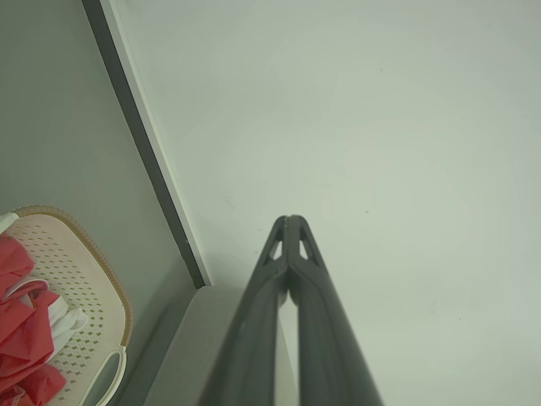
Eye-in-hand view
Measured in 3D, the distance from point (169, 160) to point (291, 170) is twelve inches.
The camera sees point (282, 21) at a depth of twenty-one inches.
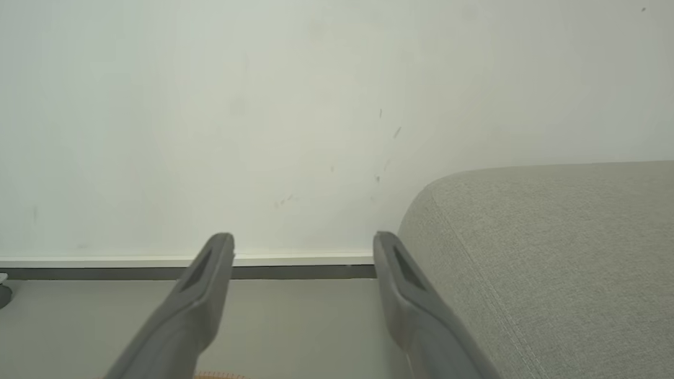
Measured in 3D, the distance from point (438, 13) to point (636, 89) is fourteen inches.
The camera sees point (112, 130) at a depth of twenty-five inches.
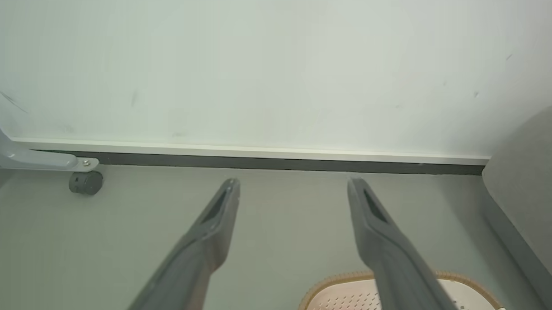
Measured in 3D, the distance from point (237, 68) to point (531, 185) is twenty-four inches.
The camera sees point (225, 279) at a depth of nineteen inches.
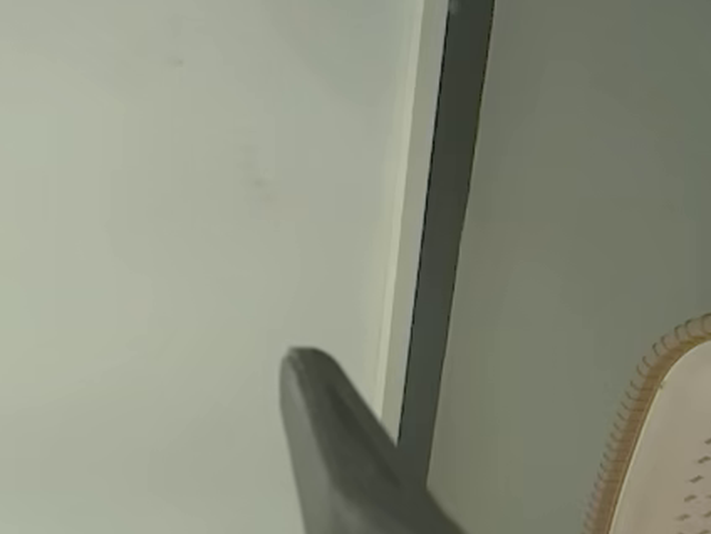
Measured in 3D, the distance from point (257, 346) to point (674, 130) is fourteen inches.
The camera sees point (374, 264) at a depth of thirty inches.
